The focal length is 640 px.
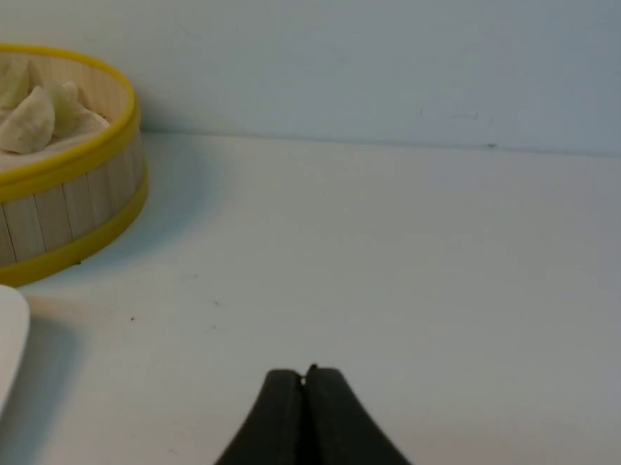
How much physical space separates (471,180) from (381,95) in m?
0.11

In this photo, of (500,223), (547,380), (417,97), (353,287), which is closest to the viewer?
(547,380)

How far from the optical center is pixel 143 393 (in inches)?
12.85

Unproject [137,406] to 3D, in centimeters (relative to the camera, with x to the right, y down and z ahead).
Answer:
(-8.8, 8.9, 31.9)

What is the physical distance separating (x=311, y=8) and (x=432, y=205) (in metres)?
0.19

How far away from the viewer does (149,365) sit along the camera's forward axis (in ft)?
1.12

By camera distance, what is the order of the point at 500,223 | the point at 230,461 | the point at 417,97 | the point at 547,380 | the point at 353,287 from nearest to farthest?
1. the point at 230,461
2. the point at 547,380
3. the point at 353,287
4. the point at 500,223
5. the point at 417,97

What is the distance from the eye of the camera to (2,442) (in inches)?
11.67

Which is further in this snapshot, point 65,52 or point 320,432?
point 65,52

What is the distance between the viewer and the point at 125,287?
397 millimetres

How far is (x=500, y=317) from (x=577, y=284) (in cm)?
6.9

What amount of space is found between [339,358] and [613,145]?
37.3 cm

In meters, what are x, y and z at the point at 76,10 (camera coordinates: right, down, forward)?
(-0.196, -0.186, 0.536)

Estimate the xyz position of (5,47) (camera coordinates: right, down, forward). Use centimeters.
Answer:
(-26.3, -16.0, 54.9)

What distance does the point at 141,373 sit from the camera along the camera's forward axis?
1.110 feet

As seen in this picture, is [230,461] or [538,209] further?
[538,209]

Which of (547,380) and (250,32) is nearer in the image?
(547,380)

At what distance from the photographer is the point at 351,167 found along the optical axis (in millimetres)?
546

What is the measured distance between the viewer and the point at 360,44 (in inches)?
21.47

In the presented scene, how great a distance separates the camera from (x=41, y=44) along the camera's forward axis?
55.4cm

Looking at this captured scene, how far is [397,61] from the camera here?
0.55 m

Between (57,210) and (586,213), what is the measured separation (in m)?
0.38

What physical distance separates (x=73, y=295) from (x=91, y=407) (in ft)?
0.31
